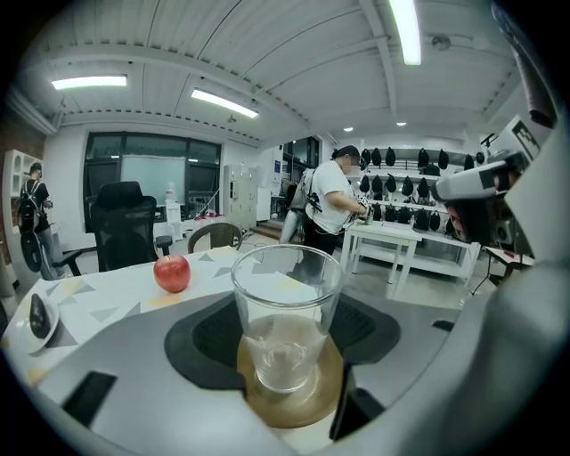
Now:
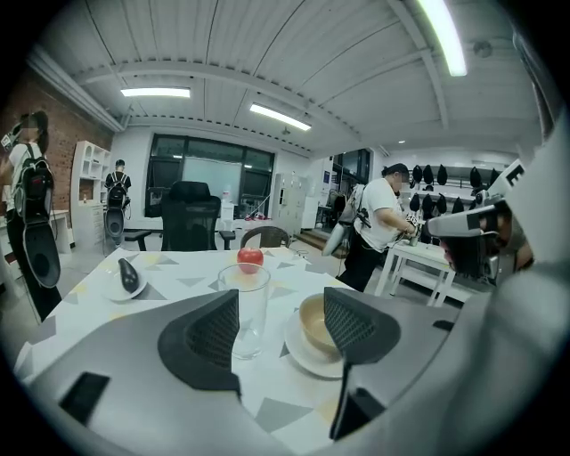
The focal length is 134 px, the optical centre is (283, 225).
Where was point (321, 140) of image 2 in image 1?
[270, 128]
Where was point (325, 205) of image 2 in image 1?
[278, 195]
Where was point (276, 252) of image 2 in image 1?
[216, 254]
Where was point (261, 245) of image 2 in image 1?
[211, 245]
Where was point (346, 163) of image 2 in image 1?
[296, 152]
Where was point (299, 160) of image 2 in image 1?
[248, 150]
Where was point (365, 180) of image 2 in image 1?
[315, 166]
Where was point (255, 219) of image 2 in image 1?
[205, 217]
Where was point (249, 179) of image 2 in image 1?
[195, 174]
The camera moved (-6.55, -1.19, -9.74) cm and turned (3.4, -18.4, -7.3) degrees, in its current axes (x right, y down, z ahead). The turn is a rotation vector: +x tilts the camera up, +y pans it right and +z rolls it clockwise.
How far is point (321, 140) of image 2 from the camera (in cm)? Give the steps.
In image 1: (270, 128)
Lens distortion: too large to triangulate
Estimated depth ~ 339.8 cm
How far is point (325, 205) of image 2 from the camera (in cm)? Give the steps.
In image 1: (278, 195)
Lens distortion: small
Corrected for the turn = (278, 195) rotated by (-3.4, 18.4, 7.3) degrees = (325, 205)
Parallax in x = 325 - 325 = 0 px, too small to triangulate
Estimated depth ~ 507.1 cm
